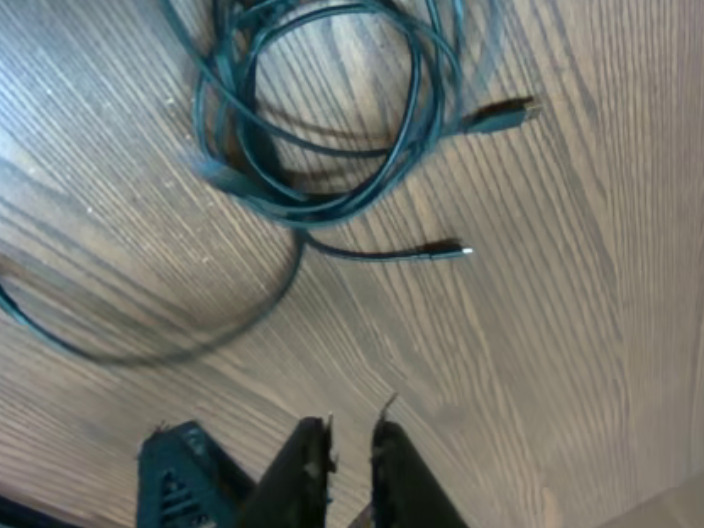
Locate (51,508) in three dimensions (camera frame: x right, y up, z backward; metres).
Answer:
(-0.234, -0.190, -0.429)

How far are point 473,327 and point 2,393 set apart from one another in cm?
33.1

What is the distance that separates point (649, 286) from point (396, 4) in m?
0.357

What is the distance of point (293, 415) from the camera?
1.459 feet

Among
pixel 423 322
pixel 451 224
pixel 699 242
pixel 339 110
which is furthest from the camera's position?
pixel 699 242

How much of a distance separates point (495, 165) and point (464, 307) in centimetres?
12.4

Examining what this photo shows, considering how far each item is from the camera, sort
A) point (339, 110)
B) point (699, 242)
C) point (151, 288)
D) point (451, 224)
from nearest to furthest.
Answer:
point (339, 110)
point (151, 288)
point (451, 224)
point (699, 242)

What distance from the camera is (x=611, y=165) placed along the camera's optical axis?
0.372 meters

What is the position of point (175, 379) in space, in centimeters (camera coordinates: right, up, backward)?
(-12.1, -7.9, -37.9)

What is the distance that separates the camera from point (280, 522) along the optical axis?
0.061 m

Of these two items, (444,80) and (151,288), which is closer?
(444,80)

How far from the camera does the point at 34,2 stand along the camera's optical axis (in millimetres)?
218

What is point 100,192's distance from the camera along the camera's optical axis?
278mm

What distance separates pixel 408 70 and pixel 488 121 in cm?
6.3

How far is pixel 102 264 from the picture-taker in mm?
305

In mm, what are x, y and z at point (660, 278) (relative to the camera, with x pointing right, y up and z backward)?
(270, -12, -477)

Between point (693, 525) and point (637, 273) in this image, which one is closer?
point (637, 273)

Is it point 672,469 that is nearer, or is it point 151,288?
point 151,288

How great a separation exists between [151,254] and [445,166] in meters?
0.179

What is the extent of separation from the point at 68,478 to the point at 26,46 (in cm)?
32.1

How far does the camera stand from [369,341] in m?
0.414

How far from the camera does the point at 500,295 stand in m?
0.425

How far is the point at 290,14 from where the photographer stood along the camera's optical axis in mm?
249
